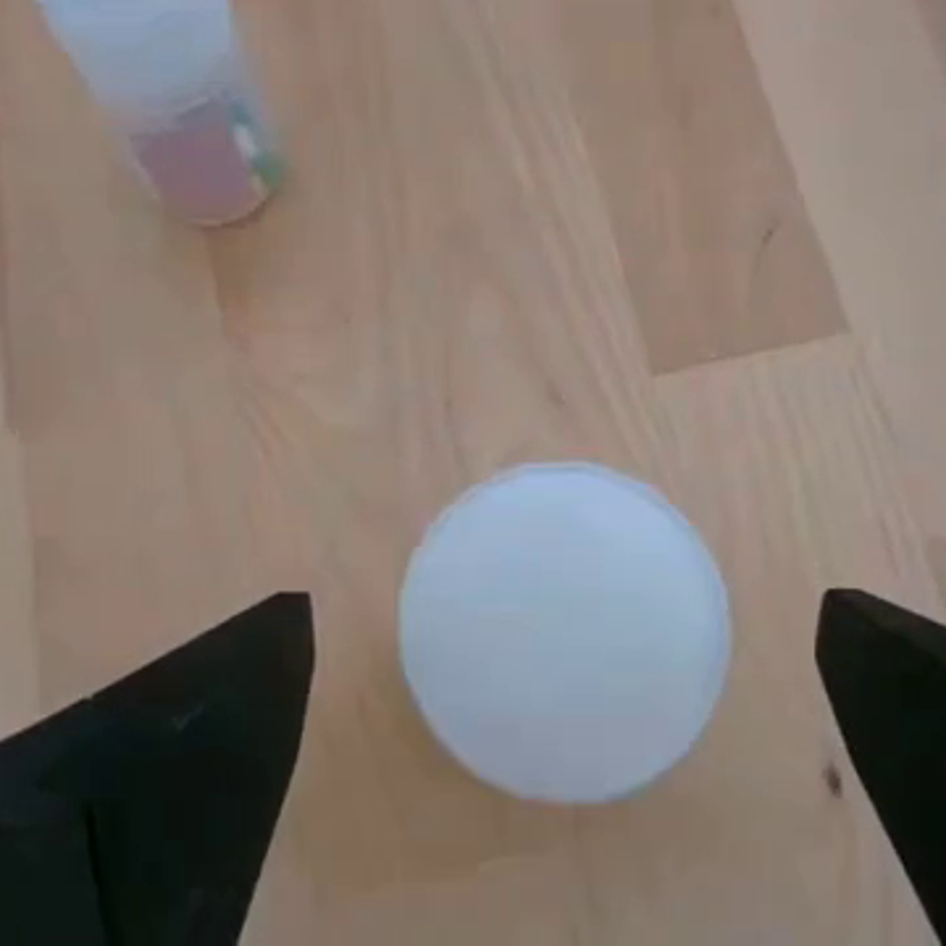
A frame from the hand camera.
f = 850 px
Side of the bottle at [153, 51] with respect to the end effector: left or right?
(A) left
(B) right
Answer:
(A) left
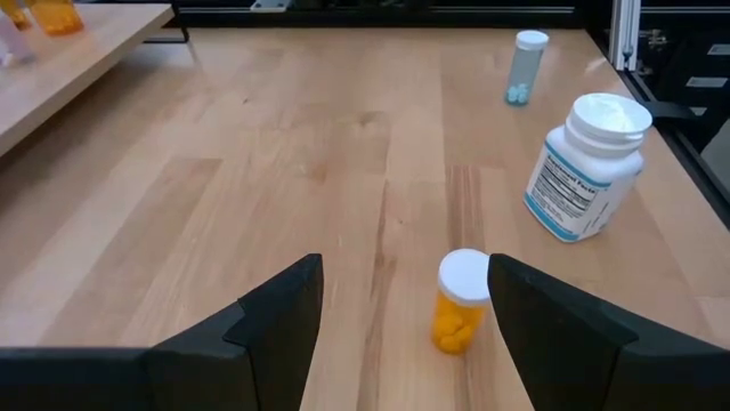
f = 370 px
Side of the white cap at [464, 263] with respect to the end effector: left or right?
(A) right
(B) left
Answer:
(A) right
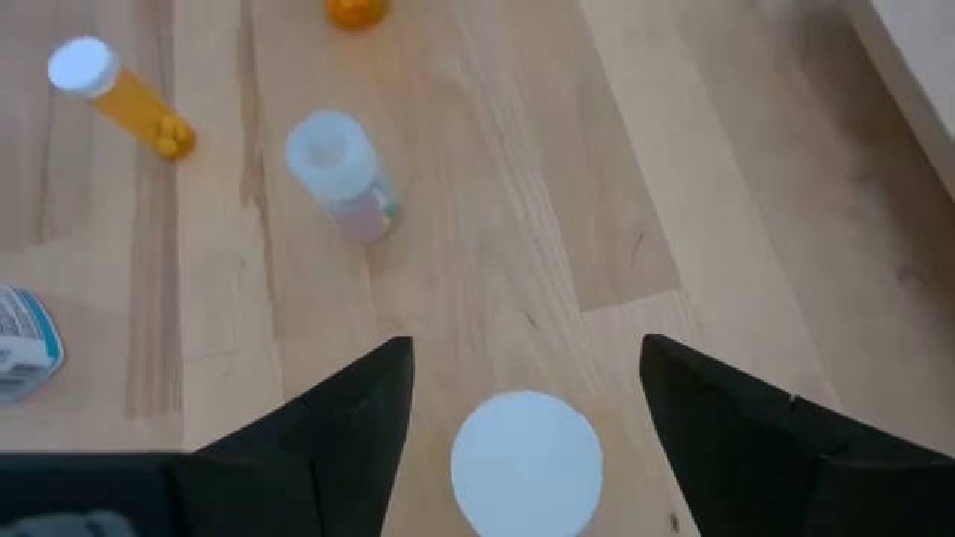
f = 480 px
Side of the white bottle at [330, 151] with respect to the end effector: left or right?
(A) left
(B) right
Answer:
(A) left
